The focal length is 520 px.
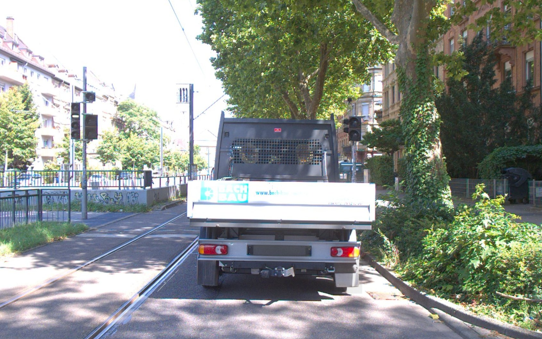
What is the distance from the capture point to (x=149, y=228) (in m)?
14.2

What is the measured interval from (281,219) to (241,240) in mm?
1071

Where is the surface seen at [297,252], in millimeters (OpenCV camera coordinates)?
(312, 934, 6120)

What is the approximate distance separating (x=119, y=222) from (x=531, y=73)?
2574cm

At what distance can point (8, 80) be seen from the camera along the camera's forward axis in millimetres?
63641

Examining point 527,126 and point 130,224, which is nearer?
point 130,224

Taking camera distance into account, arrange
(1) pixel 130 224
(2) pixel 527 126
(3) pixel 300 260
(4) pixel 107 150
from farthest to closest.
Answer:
(4) pixel 107 150 > (2) pixel 527 126 > (1) pixel 130 224 > (3) pixel 300 260

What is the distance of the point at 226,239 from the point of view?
6137mm

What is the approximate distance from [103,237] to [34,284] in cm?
500

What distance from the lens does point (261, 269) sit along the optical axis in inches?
275

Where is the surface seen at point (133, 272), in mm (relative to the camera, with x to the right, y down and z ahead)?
(-2061, 1478, 7794)

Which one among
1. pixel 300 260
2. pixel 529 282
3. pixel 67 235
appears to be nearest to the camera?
pixel 529 282

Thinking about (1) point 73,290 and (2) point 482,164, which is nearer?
(1) point 73,290

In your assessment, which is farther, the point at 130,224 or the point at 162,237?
the point at 130,224

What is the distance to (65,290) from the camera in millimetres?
6632

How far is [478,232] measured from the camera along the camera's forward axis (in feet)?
19.7

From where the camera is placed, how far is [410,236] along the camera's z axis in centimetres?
875

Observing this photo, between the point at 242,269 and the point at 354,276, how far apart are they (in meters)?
1.69

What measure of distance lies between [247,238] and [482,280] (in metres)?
2.96

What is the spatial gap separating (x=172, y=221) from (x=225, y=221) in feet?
36.0

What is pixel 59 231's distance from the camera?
11787 mm

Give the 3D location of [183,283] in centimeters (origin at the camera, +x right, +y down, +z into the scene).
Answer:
(-120, 149, 714)

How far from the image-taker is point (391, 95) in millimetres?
59259
